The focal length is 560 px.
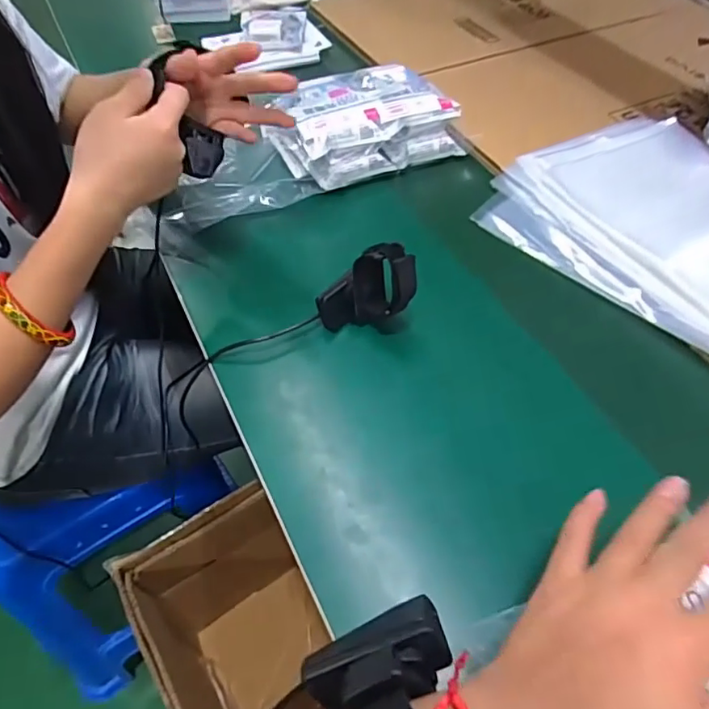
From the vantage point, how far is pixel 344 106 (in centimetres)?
59.6

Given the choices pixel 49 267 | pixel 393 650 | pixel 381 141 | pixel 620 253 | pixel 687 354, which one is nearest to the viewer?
pixel 393 650

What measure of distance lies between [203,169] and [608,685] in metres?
0.43

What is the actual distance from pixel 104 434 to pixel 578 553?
52.6cm

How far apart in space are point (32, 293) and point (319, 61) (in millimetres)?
580

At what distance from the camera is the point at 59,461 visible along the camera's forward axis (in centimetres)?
62.2

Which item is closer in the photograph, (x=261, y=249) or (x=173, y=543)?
(x=261, y=249)

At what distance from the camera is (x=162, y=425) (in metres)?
0.66

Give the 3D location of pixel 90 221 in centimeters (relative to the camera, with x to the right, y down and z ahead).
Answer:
(-19.9, -10.0, 42.2)

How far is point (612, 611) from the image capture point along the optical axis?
0.24 m

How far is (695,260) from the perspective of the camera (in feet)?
1.65

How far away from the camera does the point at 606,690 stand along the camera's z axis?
0.23 m

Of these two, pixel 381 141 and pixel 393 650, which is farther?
pixel 381 141

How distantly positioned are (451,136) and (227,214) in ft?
0.89

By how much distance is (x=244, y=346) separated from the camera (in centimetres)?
48.8

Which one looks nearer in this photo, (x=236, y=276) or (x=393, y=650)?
(x=393, y=650)

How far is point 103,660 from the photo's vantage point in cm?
87.0

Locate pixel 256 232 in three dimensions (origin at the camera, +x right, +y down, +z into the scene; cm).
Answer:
(-10.1, -12.6, 57.5)

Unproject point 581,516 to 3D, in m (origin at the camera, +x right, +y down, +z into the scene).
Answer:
(0.123, 0.088, 0.304)

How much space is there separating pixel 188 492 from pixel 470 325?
0.48 m

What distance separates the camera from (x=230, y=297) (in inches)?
20.94

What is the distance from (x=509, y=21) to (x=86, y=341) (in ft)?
2.58

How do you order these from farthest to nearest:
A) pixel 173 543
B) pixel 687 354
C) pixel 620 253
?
pixel 173 543 > pixel 620 253 > pixel 687 354
